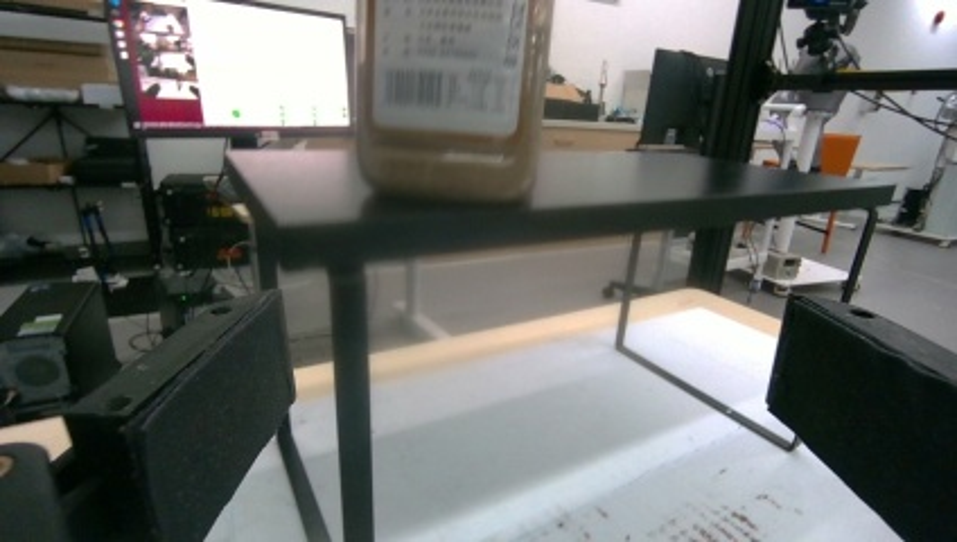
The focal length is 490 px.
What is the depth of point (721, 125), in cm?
136.2
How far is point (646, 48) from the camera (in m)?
3.43
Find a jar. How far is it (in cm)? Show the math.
Position in the image: (452, 102)
Edges: (357, 101), (542, 101)
Size in pixels = 542 - 357 = 185 px
Real size ≈ 6.6 cm
Distance = focal length × real size / size in pixels = 490 × 6.6 / 185 = 17.5 cm
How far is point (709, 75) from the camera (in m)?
1.95
